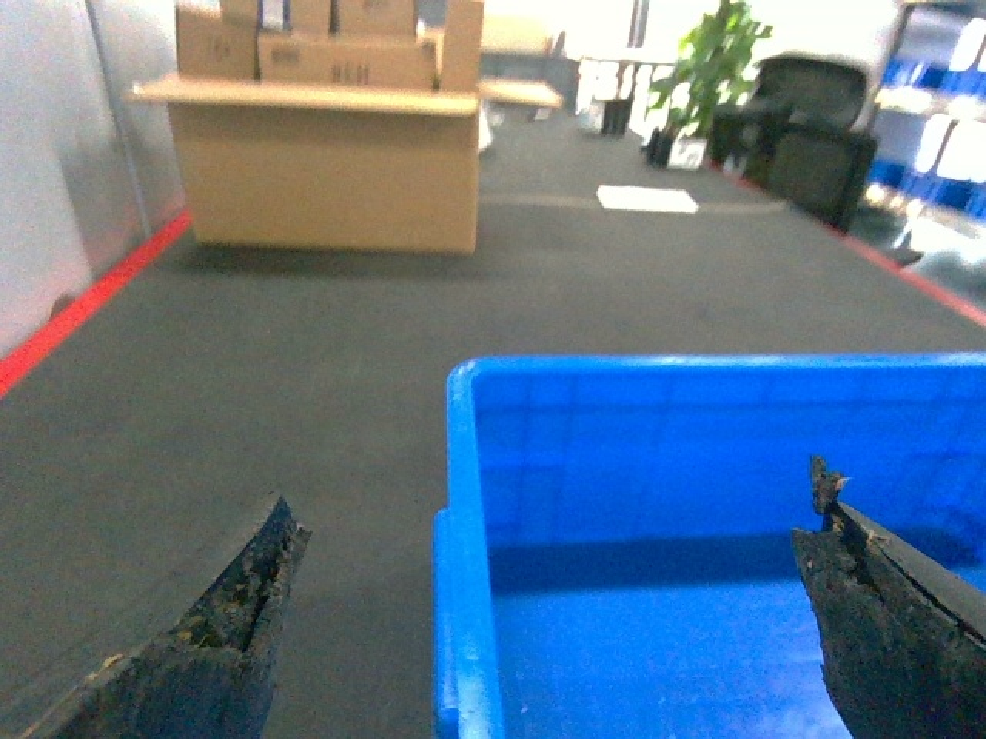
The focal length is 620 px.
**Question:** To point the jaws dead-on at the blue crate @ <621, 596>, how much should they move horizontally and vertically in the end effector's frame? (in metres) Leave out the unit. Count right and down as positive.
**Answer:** 0.073, 0.284

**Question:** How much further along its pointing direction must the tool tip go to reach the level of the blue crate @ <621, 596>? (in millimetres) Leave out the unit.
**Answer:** 225

